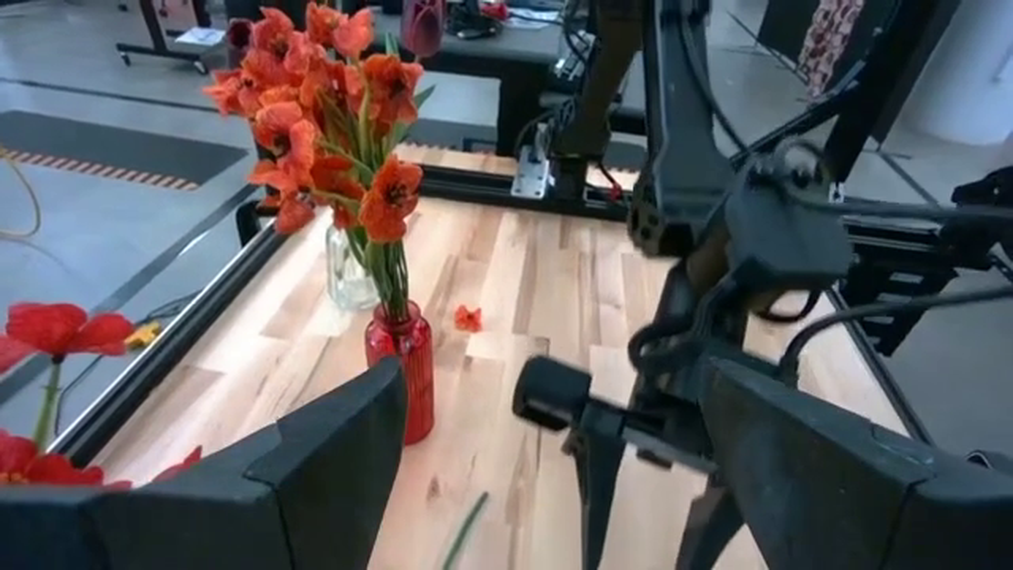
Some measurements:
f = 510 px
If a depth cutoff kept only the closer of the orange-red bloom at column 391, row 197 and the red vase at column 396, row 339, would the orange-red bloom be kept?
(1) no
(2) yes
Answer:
2
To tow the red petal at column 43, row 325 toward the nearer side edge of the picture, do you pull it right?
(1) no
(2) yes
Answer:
1
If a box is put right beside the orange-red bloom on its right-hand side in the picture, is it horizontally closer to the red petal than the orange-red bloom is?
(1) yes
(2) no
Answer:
2
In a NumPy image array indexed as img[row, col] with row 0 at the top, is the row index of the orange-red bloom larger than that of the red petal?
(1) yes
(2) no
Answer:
2
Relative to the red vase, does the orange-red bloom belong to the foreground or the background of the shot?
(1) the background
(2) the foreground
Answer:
2
